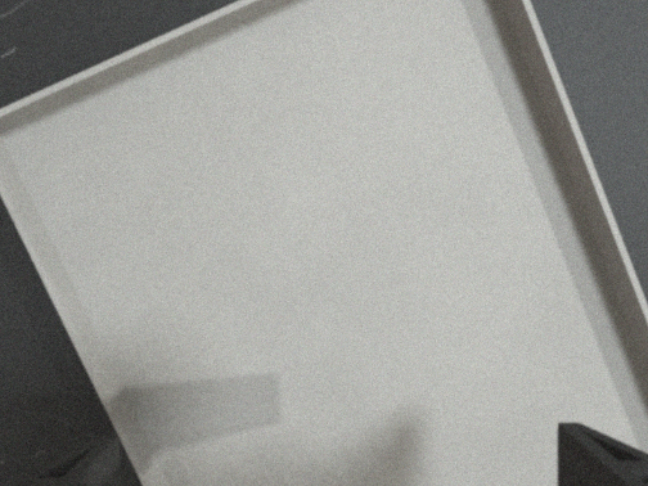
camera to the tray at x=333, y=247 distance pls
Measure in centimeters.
15.3
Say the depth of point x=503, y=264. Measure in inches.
6.1
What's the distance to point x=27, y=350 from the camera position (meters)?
0.158
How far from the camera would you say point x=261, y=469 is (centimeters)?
15.9
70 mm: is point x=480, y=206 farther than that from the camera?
Yes
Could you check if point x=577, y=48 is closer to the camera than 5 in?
No
